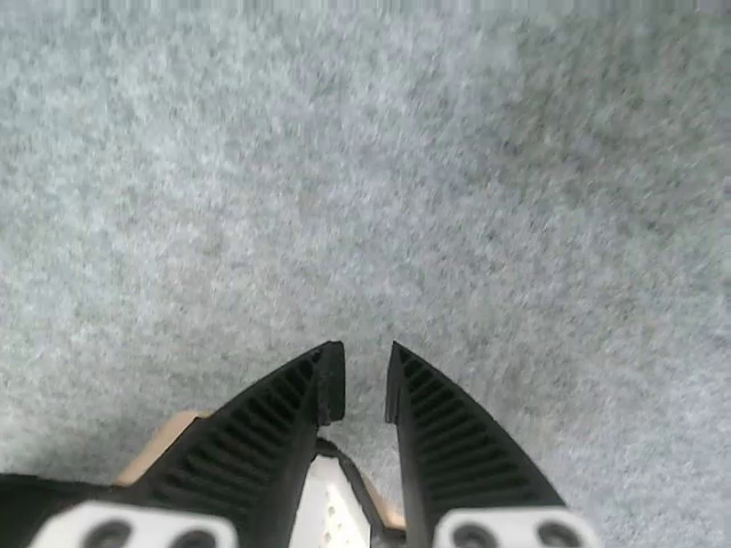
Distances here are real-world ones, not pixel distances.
Q: How distant is the point at (303, 379) from the point at (700, 435)? Use a full sentence.
A: A straight line from the point at (700, 435) to the point at (303, 379) would be 19.8 centimeters long.
Q: Relative to the camera, is the point at (303, 379) nearer than the point at (303, 155)?
A: yes
Q: Checking: how far is the point at (64, 22) from my camera right now? Use a full sentence.
A: The distance between the camera and the point at (64, 22) comes out to 16.2 centimeters.
